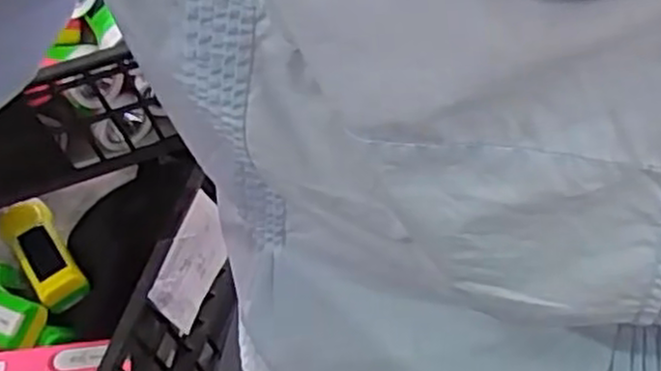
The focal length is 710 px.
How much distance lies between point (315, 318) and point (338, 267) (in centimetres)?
3.5

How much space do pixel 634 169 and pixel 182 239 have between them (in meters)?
0.490

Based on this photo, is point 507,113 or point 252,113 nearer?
point 507,113

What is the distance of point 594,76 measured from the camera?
0.618ft

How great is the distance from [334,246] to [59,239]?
1.618 ft

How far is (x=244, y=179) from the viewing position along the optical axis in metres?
0.355

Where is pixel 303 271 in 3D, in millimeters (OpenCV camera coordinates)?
(-13, 44, 385)

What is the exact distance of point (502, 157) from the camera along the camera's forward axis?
0.700 ft

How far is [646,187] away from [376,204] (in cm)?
10.7

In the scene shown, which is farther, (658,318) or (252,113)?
(252,113)

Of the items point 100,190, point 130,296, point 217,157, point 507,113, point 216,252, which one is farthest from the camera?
point 100,190

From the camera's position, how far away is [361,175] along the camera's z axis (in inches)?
10.70

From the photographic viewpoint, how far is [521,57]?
17.2 cm

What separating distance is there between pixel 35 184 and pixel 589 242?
0.559 m

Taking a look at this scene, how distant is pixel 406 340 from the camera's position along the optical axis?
1.254ft

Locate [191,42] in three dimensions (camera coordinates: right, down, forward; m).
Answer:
(-0.050, -0.053, 0.262)

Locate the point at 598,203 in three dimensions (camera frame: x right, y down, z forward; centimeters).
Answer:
(8.4, 0.5, 21.8)

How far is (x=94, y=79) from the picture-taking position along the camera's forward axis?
591 millimetres

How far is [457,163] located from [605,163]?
0.144 feet

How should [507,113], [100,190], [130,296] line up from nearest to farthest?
[507,113]
[130,296]
[100,190]

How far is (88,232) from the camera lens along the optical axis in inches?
29.81

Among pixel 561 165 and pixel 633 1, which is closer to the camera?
pixel 633 1

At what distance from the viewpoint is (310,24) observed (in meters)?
0.195
